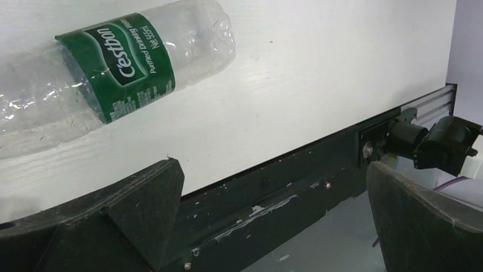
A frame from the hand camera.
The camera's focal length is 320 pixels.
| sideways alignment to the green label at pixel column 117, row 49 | left 0.105 meters |
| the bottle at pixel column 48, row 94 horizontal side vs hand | left |
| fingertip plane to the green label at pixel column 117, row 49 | 0.091 meters |
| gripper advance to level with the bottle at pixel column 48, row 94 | 0.055 meters |
